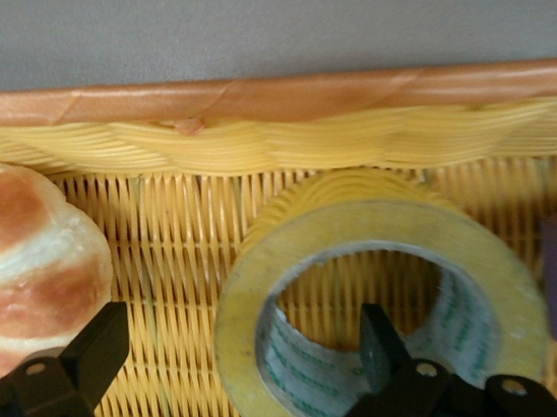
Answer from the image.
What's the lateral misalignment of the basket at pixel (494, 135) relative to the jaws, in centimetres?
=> Best guess: 8.8 cm to the right.
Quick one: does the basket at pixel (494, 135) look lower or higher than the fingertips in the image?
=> In the image, the basket at pixel (494, 135) appears higher than the fingertips.
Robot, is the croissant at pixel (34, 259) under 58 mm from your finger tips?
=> no
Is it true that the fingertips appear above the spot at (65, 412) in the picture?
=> Yes.
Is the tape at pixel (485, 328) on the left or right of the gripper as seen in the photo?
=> I'm going with right.
